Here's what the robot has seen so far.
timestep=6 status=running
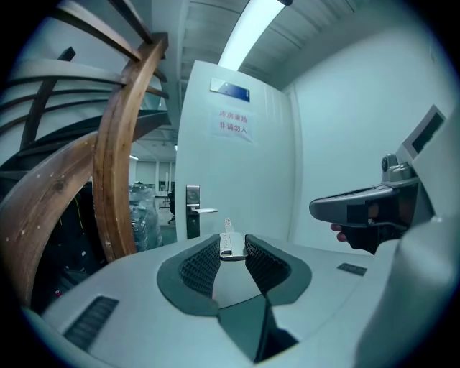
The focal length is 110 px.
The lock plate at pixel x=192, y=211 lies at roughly 536 mm from the camera.
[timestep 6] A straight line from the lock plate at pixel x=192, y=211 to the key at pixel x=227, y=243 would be 489 mm long.
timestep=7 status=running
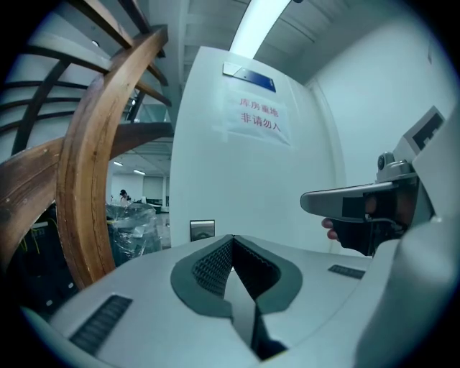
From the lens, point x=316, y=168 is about 479 mm away.
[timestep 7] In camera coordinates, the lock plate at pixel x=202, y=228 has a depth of 286 mm.
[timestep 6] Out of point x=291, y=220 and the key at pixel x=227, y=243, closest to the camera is the key at pixel x=227, y=243.
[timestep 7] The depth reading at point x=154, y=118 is 2020 mm.
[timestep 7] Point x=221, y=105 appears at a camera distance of 337 mm.
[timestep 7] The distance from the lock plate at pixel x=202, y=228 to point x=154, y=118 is 2966 mm.
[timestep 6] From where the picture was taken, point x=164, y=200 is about 3589 mm away.
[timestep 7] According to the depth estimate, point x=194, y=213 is 287 mm from the camera.
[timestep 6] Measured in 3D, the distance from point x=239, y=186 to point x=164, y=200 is 3932 mm.
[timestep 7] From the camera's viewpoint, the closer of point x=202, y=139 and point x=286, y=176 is point x=202, y=139.
